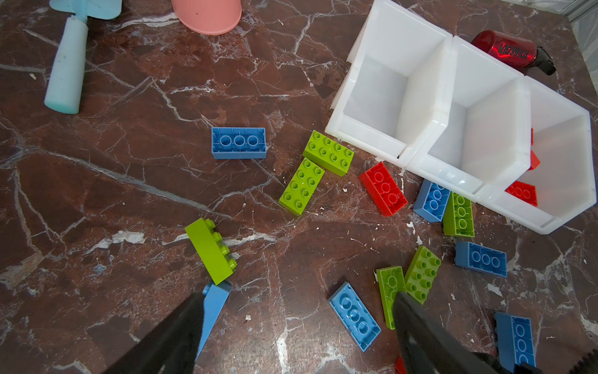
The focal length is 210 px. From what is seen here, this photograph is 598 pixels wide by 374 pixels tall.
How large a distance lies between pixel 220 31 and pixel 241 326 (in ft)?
1.203

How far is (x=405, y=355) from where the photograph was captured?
8.4cm

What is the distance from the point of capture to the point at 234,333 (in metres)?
0.231

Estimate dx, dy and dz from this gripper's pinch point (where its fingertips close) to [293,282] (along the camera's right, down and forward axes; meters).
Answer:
(-0.004, 0.058, 0.161)

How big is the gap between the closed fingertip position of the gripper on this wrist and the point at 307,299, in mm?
177

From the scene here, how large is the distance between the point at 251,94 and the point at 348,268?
259 mm

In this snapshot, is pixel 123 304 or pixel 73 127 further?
pixel 73 127

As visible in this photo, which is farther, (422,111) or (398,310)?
(422,111)

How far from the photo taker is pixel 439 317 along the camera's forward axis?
0.282 m

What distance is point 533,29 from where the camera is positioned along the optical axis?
473mm

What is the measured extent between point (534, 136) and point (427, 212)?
0.893ft

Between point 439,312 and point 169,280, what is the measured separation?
0.341 m

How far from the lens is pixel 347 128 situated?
0.893 ft

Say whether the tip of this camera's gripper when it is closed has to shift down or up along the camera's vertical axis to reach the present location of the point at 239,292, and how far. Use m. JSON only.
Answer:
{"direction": "down", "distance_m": 0.063}

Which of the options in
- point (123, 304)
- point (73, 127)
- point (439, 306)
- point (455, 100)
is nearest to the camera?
point (123, 304)

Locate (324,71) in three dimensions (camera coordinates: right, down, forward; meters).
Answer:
(0.042, -0.170, 0.332)

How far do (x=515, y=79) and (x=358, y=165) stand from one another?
0.254 metres

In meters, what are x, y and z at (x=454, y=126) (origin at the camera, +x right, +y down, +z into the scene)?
(0.266, -0.094, 0.356)

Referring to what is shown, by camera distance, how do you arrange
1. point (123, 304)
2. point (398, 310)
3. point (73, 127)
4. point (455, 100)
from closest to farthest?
point (398, 310) < point (123, 304) < point (73, 127) < point (455, 100)

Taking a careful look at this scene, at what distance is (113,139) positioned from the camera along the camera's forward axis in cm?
25.0

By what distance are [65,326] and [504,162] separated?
1.730 feet

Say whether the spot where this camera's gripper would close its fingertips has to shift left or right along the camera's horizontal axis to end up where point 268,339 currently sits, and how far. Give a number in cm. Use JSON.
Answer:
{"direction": "left", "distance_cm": 3.2}

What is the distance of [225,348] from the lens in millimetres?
226

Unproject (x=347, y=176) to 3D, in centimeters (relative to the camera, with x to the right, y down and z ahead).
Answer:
(7.1, -1.3, 30.0)

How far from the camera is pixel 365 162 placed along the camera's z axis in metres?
0.311

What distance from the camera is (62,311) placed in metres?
0.206

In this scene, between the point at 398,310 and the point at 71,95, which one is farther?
the point at 71,95
